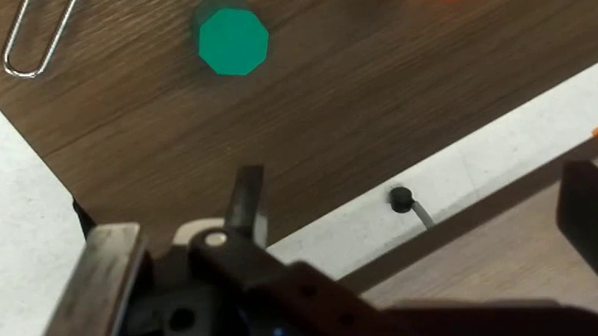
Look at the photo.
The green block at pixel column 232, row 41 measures 0.048 meters across.
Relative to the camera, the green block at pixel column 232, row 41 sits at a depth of 0.285 meters.
